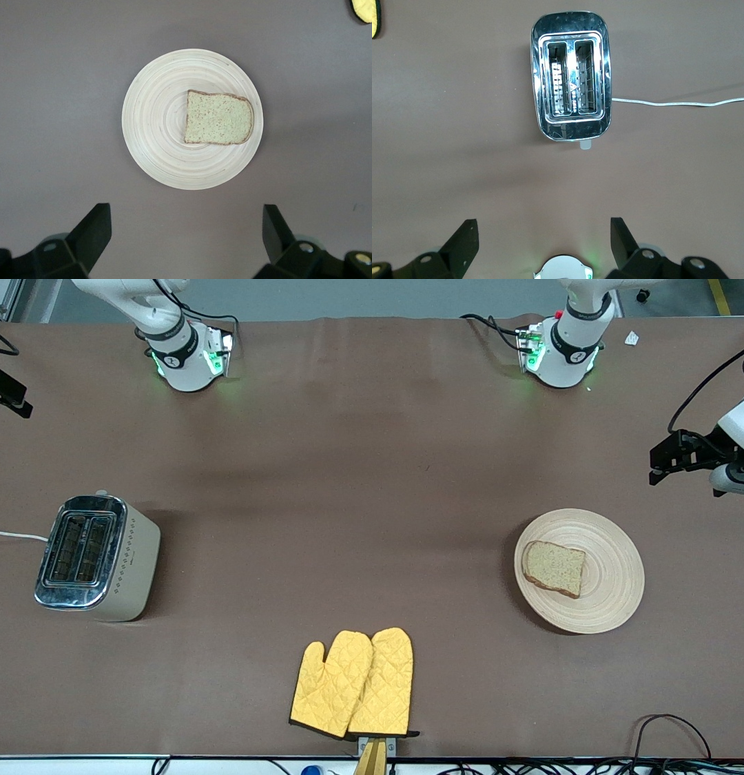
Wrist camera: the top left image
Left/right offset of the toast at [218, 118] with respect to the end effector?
Right by 4 centimetres
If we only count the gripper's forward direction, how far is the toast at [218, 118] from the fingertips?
About 39 centimetres
